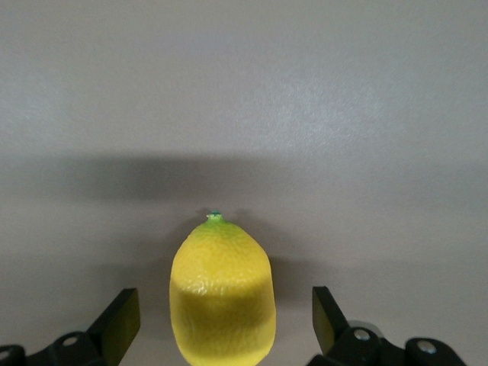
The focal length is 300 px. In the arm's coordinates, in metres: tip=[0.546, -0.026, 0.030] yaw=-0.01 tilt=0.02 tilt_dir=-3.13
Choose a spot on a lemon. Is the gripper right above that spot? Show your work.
Lemon: pixel (223, 308)
Where the gripper would land: (226, 291)
Offset right in the picture ≈ 0.000 m
Offset up in the picture ≈ 0.002 m
Picture right, in the arm's axes = (cos(yaw), sin(yaw)) = (cos(-0.01), sin(-0.01)) = (1.000, -0.010)
Picture up, in the arm's axes = (-sin(yaw), cos(yaw)) = (0.010, 1.000)
Move = offset right × picture right + offset up × picture up = 0.000 × (1.000, -0.010) + 0.002 × (0.010, 1.000) = (0.000, 0.002) m
New position = tip + move = (0.546, -0.026) + (0.000, 0.002) = (0.546, -0.024) m
Distance to move = √(0.000² + 0.002²) = 0.002 m
Lined up (within 0.02 m)? 0.002 < 0.02, so yes
